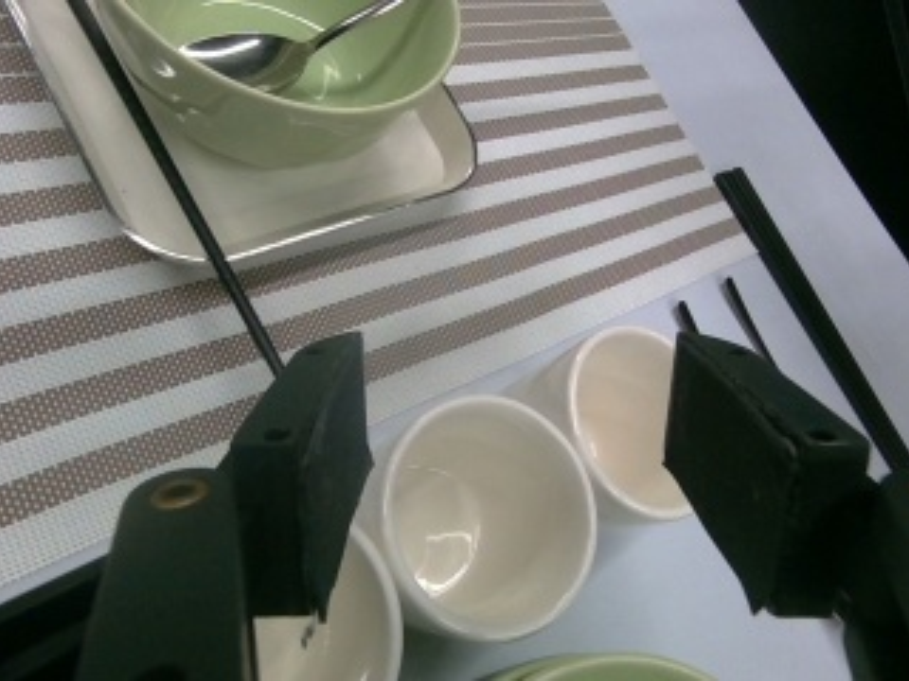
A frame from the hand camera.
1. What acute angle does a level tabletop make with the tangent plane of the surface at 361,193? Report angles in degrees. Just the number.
1
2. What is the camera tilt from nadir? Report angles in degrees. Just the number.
33
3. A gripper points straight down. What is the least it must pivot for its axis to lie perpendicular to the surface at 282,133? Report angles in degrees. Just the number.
76
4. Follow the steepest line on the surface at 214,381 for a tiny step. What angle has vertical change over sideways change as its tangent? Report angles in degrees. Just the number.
0
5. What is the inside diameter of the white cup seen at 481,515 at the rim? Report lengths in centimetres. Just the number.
5.7
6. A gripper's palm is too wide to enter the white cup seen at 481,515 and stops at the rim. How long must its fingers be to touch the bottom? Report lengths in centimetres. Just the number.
6.2
